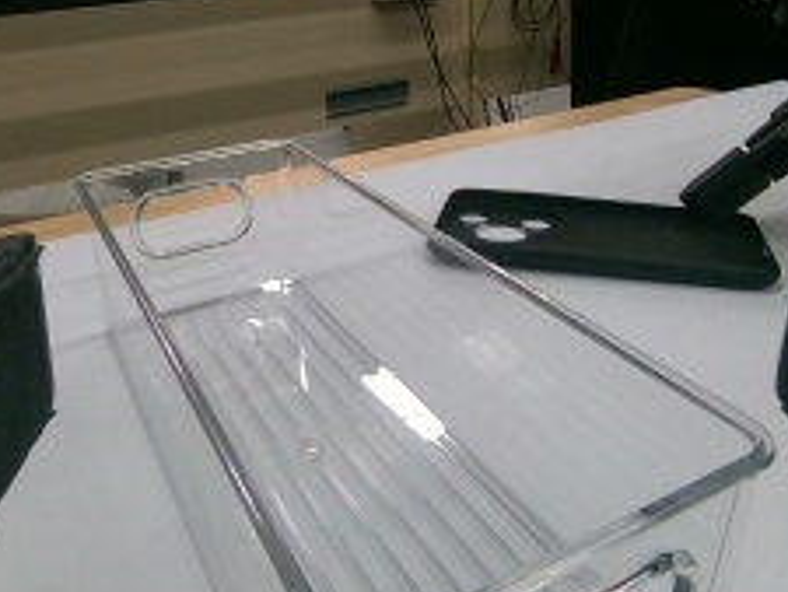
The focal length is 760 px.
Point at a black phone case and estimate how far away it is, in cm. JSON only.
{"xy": [611, 239], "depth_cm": 40.1}
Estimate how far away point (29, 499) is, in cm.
24.6
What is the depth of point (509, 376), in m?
0.224
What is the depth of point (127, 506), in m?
0.240
